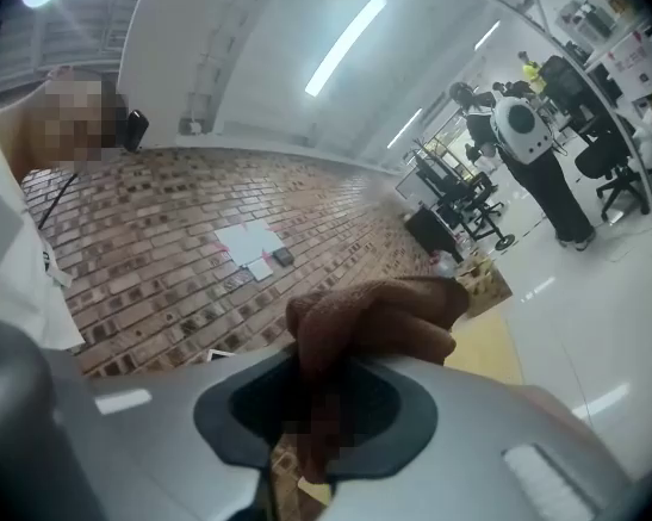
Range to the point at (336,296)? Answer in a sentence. That's 0.096 metres.
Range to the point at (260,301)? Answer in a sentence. That's 0.696 metres.
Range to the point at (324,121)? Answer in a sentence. That's 2.169 metres.
